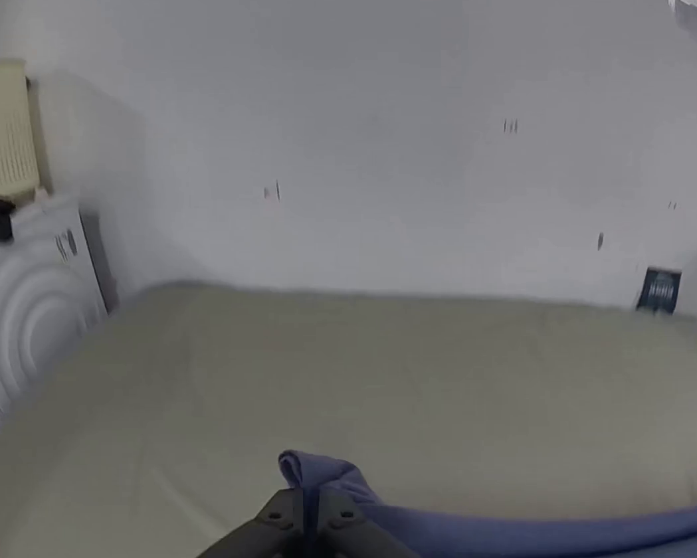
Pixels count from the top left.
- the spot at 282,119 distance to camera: 95.0 cm
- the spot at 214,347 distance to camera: 76.8 cm
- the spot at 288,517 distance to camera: 8.4 cm
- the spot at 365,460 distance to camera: 49.8 cm
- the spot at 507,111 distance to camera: 89.2 cm
